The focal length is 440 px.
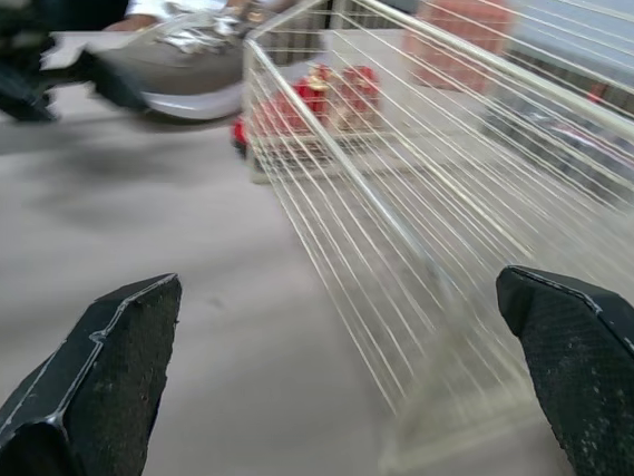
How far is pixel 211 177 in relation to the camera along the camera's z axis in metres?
0.350

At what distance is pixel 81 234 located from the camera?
10.94 inches

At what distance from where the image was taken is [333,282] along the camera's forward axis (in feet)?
0.889

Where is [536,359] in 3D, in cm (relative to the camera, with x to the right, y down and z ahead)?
(4.4, 2.5, 8.8)

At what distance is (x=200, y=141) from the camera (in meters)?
0.395

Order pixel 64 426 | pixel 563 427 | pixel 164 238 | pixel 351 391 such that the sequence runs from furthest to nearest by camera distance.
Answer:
1. pixel 164 238
2. pixel 351 391
3. pixel 563 427
4. pixel 64 426

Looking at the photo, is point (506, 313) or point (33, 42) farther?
point (33, 42)

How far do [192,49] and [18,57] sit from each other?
0.149 meters

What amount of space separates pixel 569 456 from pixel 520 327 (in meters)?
0.026

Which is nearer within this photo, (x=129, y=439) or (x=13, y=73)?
(x=129, y=439)

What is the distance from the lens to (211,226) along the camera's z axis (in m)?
0.301

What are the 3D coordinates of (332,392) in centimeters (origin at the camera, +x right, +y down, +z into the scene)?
(0.7, 7.6, 21.1)

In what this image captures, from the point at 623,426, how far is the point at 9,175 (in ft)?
1.248

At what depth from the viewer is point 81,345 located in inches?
2.51

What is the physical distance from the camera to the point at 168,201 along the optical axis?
0.318 metres

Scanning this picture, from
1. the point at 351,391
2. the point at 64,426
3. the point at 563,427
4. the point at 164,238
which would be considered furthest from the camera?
the point at 164,238

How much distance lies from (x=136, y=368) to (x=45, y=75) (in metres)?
0.323

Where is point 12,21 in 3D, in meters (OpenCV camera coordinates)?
(-0.200, -0.142, 0.277)

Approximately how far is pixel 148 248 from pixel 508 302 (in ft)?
0.769

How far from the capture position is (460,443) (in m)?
0.196

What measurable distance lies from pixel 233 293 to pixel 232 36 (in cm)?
28.9

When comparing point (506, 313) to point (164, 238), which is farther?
point (164, 238)

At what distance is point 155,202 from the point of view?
31.5 centimetres
